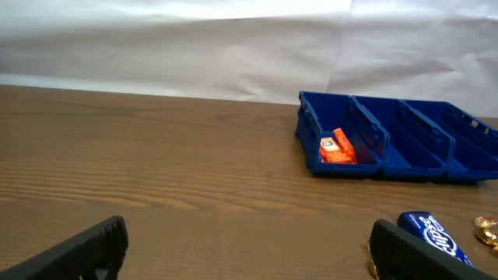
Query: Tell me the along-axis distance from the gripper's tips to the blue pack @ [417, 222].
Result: 16.4 centimeters
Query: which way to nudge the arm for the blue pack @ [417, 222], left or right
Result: right
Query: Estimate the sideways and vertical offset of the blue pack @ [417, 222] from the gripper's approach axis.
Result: right 19.6 centimeters, then down 14.6 centimeters
